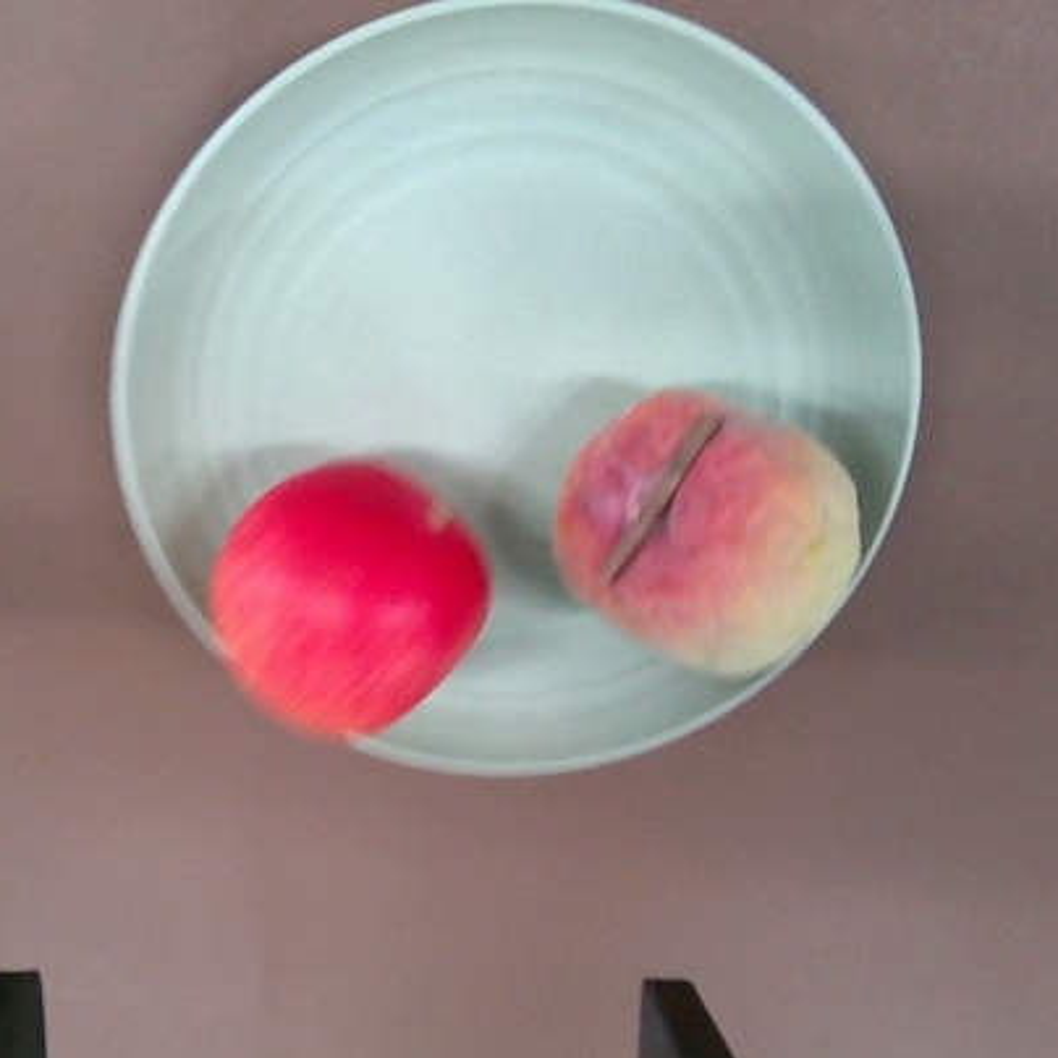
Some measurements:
**How much distance separates the camera from the peach at (x=745, y=561), in cm? Answer in a sentence.**
The range from the camera to the peach at (x=745, y=561) is 24.6 centimetres.

**How about the peach at (x=745, y=561), does it exceed 4 centimetres across?**
Yep.

